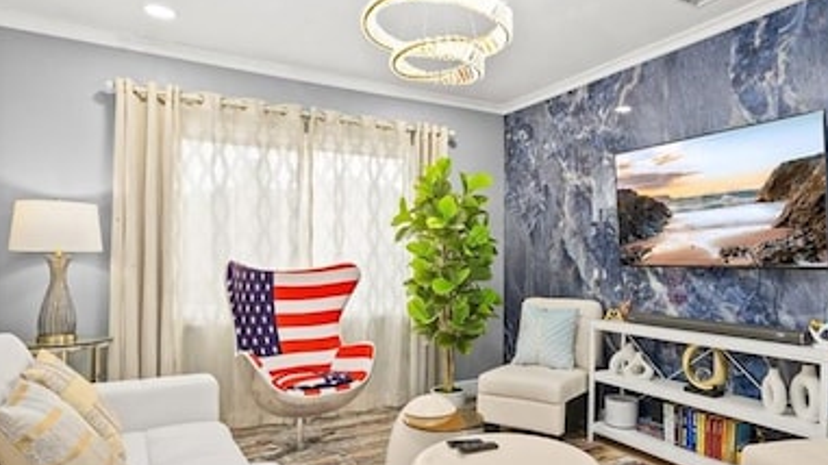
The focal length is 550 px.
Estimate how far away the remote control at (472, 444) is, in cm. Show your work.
Opposite edges: (449, 447), (496, 442)
True size parallel to the image plane ≈ 19.5 cm
Apparent size = √((496 - 449)² + (447 - 442)²) = 47 px
Distance = focal length · true size / apparent size = 550 · 19.5 / 47 = 228.2 cm
